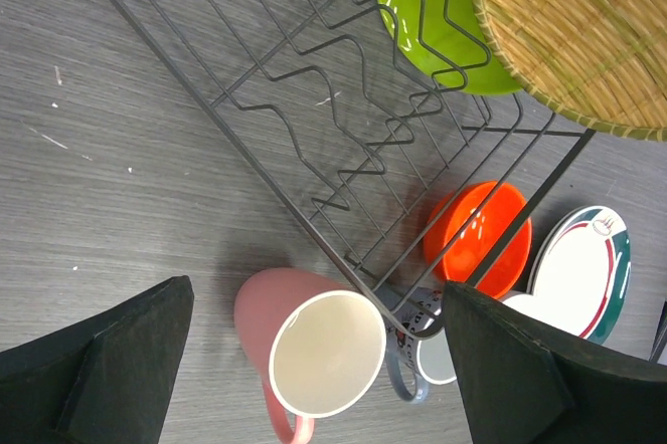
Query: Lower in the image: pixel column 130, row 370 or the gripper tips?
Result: pixel column 130, row 370
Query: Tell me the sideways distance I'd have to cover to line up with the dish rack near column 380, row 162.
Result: right 2.1 inches
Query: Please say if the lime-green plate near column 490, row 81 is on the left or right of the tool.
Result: right
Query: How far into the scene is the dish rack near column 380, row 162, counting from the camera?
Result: 14.9 inches
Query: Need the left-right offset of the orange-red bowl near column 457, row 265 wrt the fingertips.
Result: right 5.1 inches
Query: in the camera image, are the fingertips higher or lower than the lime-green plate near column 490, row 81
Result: lower
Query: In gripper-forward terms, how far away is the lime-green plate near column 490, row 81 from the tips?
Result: 8.8 inches
